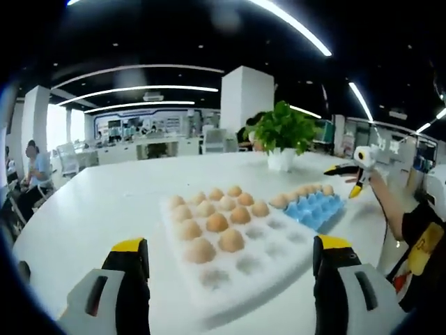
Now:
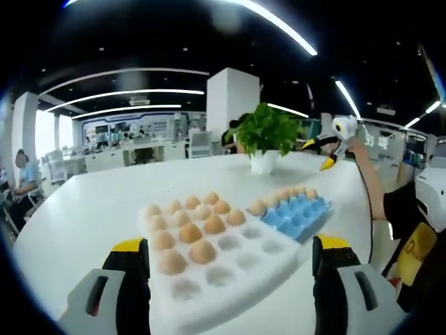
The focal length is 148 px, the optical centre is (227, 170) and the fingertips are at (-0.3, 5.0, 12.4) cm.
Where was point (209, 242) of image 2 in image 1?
[238, 231]
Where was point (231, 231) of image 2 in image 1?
[257, 221]
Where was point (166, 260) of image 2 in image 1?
[196, 249]
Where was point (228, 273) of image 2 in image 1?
[257, 262]
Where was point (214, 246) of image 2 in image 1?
[242, 235]
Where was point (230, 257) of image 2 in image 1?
[258, 245]
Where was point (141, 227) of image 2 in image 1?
[164, 218]
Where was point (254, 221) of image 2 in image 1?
[277, 213]
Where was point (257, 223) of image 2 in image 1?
[280, 215]
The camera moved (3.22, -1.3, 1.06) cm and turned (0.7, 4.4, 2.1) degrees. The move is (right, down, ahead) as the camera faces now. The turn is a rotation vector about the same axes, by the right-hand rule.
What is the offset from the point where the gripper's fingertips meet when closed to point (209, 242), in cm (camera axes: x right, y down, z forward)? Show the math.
Same point in image 1: (238, 231)
Lens distortion: too large to triangulate
Depth by eye ≈ 23.3 cm
Right of the camera ≈ -3.1 cm
Down from the camera ≈ 12.4 cm
Offset = (right, down, depth) - fingertips = (-3.1, 12.4, 23.3) - (-0.3, 5.0, 12.4) = (-2.8, 7.4, 10.9) cm
Between the fingers? no
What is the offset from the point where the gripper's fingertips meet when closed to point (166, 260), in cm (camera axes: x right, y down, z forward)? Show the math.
Same point in image 1: (196, 249)
Lens distortion: too large to triangulate
Depth by eye ≈ 16.6 cm
Right of the camera ≈ -8.5 cm
Down from the camera ≈ 12.6 cm
Offset = (right, down, depth) - fingertips = (-8.5, 12.6, 16.6) - (-0.3, 5.0, 12.4) = (-8.2, 7.6, 4.2) cm
Between the fingers? no
